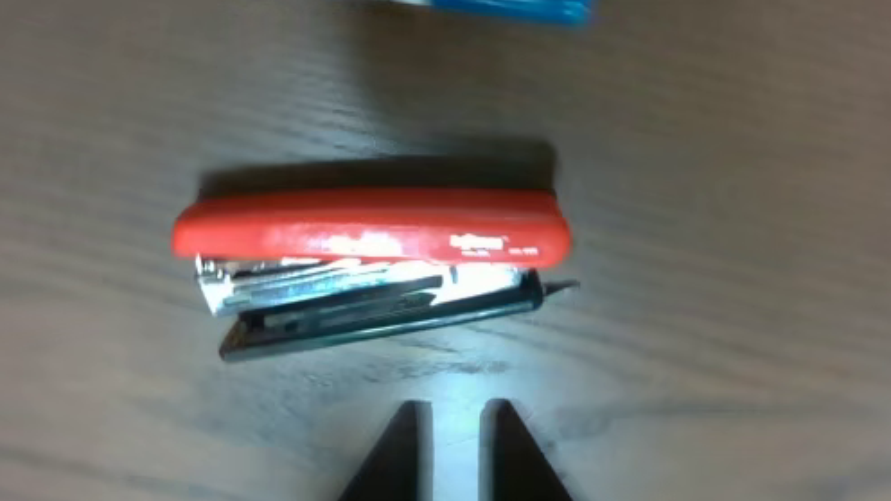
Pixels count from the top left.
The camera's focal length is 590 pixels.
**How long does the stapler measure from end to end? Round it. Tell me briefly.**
10 centimeters, roughly.

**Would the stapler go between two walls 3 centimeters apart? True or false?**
false

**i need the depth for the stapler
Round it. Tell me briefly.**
16 centimeters, roughly.

